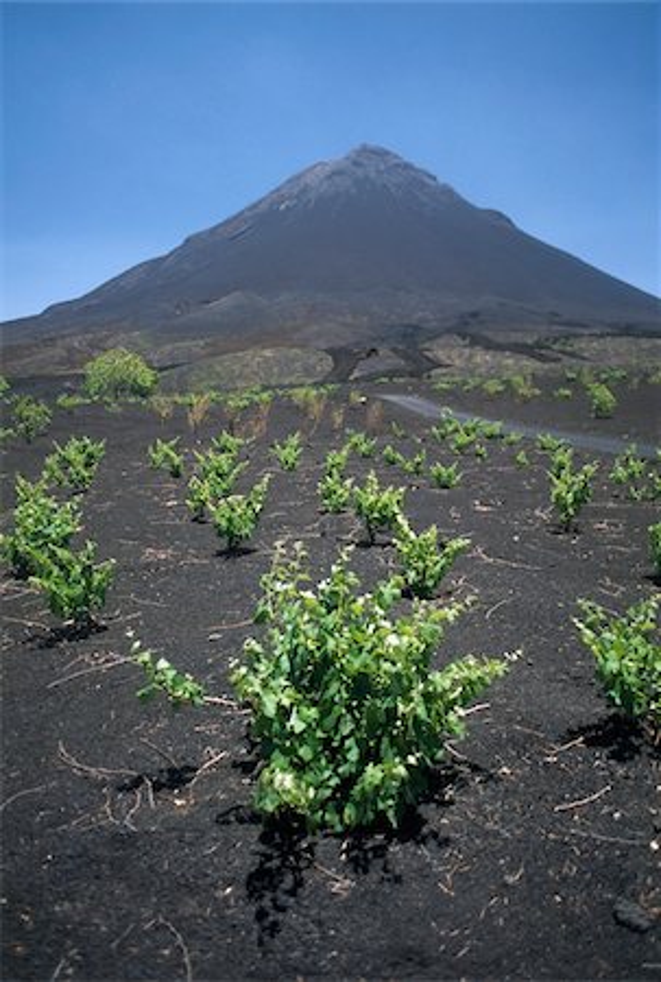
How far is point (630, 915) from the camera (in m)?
2.73
